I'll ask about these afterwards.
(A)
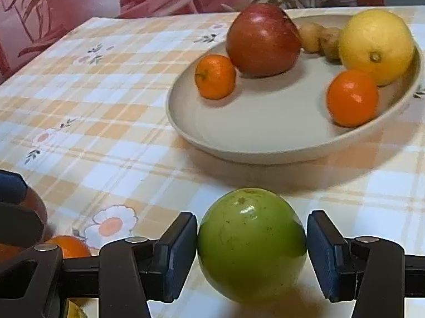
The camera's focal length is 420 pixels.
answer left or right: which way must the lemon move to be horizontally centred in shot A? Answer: Left
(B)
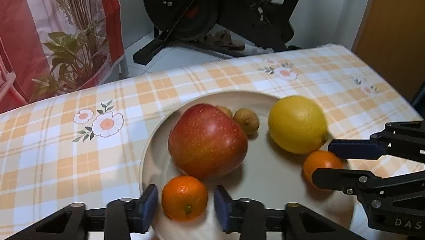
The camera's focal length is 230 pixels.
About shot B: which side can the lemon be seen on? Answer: Right
